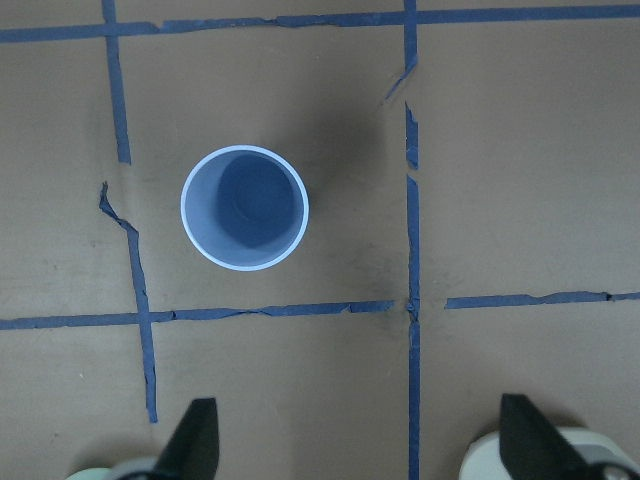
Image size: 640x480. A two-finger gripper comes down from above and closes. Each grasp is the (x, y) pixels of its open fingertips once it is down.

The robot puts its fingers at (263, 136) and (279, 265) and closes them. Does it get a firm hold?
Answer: Yes

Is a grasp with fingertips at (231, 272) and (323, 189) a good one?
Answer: Yes

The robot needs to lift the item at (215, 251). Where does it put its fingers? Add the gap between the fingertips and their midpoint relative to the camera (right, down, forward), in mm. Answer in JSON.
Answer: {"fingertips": [[207, 152], [293, 253]], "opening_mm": 90, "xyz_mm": [-51, -22, 318]}

